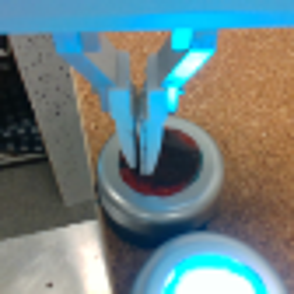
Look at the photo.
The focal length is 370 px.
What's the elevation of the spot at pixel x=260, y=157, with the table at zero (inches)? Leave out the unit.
0
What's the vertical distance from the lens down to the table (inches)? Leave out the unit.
8
